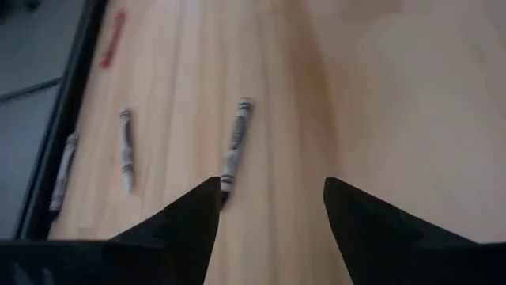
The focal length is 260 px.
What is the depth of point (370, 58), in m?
0.189
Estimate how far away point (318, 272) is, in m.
0.153
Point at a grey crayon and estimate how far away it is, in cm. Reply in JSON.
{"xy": [71, 146], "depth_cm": 26.7}
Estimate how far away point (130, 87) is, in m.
0.274
